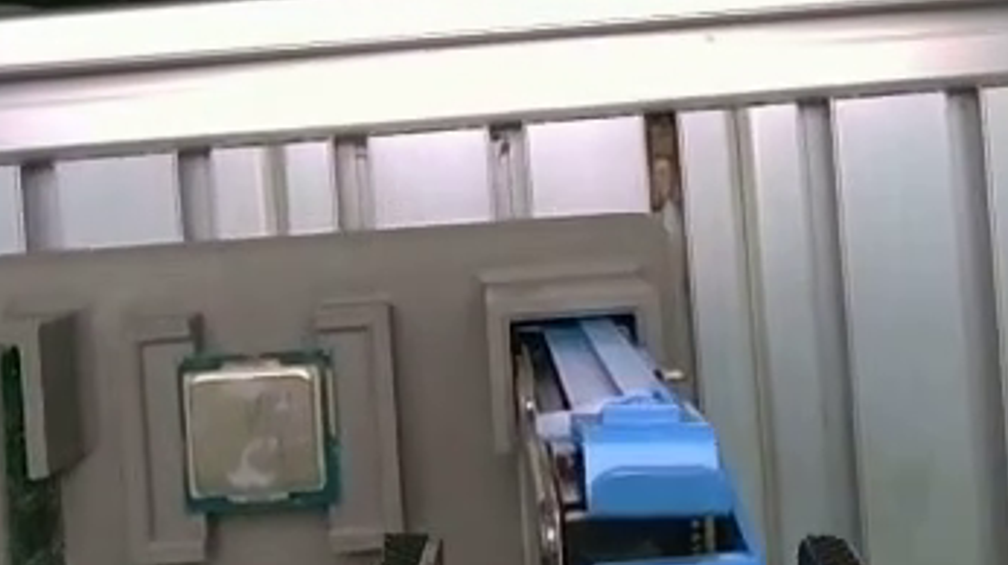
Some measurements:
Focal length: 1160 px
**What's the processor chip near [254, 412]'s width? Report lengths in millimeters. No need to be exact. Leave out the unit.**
34

